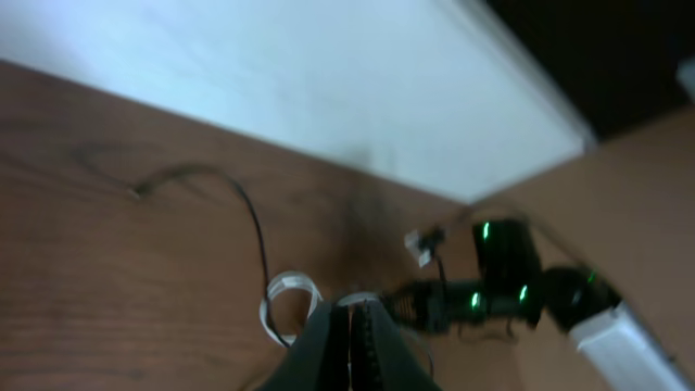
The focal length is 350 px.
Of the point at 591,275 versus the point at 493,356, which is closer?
the point at 591,275

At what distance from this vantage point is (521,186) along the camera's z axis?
3.356ft

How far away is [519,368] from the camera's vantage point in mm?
955

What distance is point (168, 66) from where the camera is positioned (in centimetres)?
44.5

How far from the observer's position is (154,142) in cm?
48.3

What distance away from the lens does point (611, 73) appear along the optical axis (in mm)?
713

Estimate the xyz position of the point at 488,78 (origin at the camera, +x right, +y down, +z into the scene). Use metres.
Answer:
(0.231, -0.197, 0.588)

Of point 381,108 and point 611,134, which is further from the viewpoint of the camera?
point 611,134

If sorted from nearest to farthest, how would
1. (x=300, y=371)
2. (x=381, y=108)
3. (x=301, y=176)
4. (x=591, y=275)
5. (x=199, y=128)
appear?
(x=300, y=371) → (x=591, y=275) → (x=199, y=128) → (x=381, y=108) → (x=301, y=176)

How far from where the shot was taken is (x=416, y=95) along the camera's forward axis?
0.591 metres

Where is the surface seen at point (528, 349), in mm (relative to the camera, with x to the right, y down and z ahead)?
(488, 419, 958)

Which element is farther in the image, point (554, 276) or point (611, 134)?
point (611, 134)

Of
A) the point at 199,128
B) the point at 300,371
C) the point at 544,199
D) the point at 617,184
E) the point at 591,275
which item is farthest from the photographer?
the point at 544,199

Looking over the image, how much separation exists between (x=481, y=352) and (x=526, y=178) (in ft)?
1.637

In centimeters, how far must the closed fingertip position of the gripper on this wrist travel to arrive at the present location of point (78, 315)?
38.7

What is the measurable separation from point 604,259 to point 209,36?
3.174ft

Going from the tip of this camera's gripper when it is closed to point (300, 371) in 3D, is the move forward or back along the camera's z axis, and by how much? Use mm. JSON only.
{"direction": "back", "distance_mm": 35}

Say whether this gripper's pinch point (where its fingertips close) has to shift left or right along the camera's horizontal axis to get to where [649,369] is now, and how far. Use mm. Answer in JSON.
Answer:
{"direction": "right", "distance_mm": 291}

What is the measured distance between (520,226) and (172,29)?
0.485 metres

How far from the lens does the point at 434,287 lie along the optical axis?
451 mm

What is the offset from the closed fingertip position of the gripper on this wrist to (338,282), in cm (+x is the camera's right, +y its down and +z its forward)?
(-2.0, 11.9, 52.5)

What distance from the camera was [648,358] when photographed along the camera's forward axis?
34.0 centimetres

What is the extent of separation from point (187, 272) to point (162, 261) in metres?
0.033

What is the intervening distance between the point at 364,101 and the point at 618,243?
0.727m

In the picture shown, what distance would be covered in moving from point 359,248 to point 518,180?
602 mm

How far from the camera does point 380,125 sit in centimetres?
65.4

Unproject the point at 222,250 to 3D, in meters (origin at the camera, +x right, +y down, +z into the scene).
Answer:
(-0.179, 0.076, 0.492)
